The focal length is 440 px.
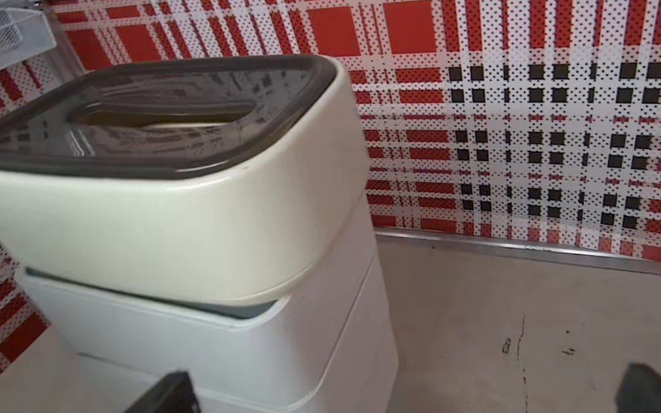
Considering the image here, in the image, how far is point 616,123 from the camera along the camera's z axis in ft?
1.74

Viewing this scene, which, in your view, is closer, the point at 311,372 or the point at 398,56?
the point at 311,372

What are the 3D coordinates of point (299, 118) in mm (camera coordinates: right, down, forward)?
(-12, -36, 187)

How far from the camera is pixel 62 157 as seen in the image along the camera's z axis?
207 millimetres

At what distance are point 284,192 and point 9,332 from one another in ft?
2.81

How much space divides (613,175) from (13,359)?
100.7 cm

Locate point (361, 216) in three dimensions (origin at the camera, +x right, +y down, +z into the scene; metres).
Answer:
(0.021, 0.004, 0.269)

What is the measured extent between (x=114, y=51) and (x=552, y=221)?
0.80m

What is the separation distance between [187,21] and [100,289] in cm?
55.6

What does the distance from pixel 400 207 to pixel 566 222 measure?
28.4cm

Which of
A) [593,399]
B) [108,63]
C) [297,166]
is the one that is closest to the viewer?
[297,166]

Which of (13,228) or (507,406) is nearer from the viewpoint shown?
(13,228)

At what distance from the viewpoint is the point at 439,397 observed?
1.794 feet

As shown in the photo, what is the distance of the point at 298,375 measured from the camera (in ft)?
0.75

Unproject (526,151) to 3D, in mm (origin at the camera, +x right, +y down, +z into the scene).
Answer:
(297, -77, 617)

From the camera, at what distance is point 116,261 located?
210mm

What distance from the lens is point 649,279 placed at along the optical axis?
1.887 feet

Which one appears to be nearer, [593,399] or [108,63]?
[593,399]

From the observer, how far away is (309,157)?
186 millimetres

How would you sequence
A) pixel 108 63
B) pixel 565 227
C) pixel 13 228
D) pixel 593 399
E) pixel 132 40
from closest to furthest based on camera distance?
pixel 13 228 → pixel 593 399 → pixel 565 227 → pixel 132 40 → pixel 108 63

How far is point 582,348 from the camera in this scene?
0.54 meters

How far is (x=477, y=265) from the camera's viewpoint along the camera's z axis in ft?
2.23

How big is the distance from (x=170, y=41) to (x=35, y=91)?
264mm
